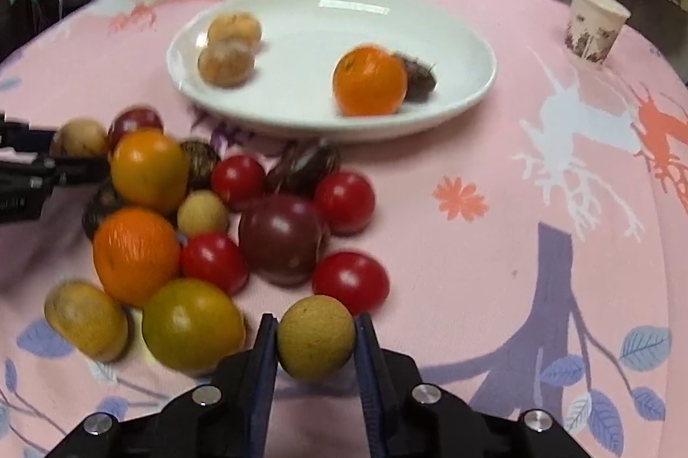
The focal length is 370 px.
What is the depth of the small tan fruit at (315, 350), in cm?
11.9
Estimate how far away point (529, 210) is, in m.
0.196
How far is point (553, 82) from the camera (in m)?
0.279
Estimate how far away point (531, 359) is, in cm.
14.6
